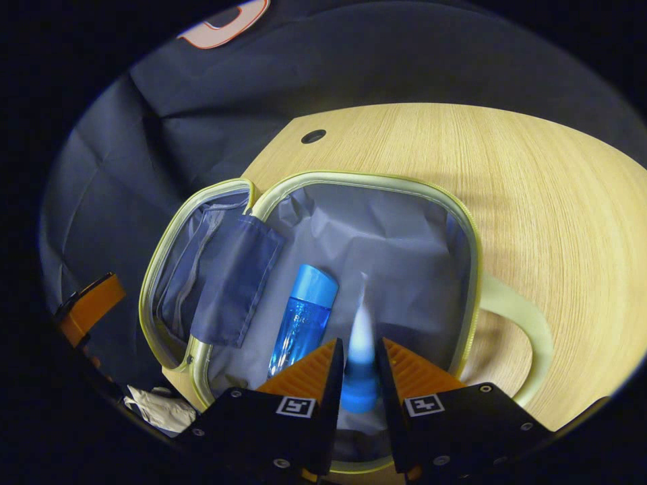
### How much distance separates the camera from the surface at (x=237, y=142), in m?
0.545m.

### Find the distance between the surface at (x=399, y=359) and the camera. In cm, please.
10.4cm.

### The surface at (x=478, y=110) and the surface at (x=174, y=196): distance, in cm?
85.0cm.

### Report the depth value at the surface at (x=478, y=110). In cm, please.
26.2cm.

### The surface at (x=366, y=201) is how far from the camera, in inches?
7.8in.

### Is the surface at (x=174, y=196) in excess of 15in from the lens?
Yes.

